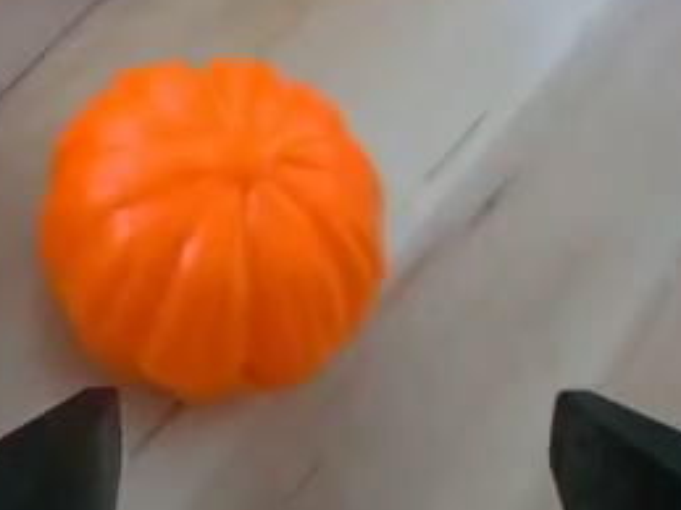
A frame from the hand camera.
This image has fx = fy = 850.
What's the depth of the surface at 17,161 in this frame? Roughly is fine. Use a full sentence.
Judging by eye, the surface at 17,161 is 143 mm from the camera.

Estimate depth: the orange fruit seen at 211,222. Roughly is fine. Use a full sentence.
The z-distance from the camera to the orange fruit seen at 211,222 is 111 mm.

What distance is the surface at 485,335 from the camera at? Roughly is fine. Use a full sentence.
The camera is separated from the surface at 485,335 by 163 mm.

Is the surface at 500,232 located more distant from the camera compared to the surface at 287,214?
yes

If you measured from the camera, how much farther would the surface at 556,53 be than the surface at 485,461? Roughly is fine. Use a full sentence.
The surface at 556,53 is more remote from the camera than the surface at 485,461 by 49 mm.

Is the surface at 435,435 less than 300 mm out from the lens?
yes

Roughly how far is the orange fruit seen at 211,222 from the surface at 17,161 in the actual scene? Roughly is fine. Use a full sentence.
The orange fruit seen at 211,222 and the surface at 17,161 sit about 52 mm from each other.

